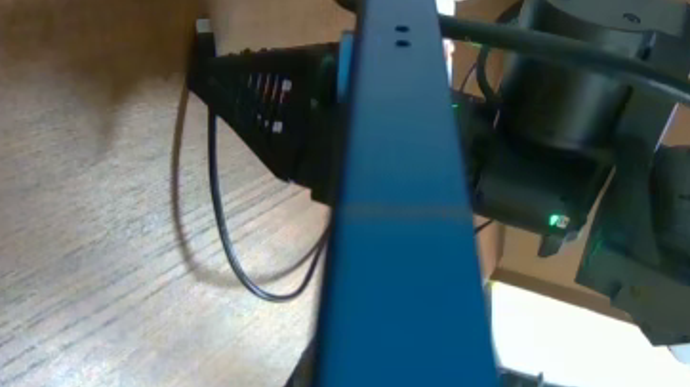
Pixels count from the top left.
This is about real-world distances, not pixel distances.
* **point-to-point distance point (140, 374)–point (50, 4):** 0.204 m
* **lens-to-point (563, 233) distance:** 0.280 m
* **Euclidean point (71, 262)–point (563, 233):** 0.230 m
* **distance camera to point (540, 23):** 0.227 m
